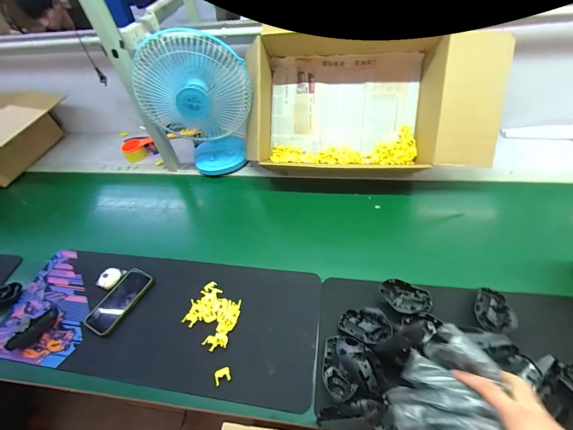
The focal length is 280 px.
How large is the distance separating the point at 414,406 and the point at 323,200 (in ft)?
2.150

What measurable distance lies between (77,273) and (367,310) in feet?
2.527

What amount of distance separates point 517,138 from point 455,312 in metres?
0.770

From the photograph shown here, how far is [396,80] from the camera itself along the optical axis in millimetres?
954

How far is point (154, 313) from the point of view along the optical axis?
2.305 feet

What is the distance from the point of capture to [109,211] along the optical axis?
38.80 inches

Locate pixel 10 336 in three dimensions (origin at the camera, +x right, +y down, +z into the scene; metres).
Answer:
(-0.667, 0.293, 0.688)

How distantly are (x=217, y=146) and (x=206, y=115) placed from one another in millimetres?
154

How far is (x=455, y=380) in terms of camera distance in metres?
0.378

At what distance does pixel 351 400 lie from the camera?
52.6cm

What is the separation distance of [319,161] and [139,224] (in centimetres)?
71.1

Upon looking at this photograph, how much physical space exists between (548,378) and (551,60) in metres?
1.012

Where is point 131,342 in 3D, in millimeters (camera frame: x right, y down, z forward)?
(-375, 306, 687)

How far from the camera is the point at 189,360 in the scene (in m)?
0.641

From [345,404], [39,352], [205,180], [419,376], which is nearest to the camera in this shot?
[419,376]

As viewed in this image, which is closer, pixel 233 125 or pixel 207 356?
pixel 207 356

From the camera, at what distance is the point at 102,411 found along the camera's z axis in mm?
1087

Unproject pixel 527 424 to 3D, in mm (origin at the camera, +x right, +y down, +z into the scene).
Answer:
(257, 224, 304)

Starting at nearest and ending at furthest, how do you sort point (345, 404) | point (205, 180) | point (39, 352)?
point (345, 404)
point (39, 352)
point (205, 180)

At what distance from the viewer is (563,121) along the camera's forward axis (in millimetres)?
1018

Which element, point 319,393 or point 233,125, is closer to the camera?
point 319,393

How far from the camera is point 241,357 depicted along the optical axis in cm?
62.0

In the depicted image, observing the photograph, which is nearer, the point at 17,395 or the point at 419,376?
the point at 419,376
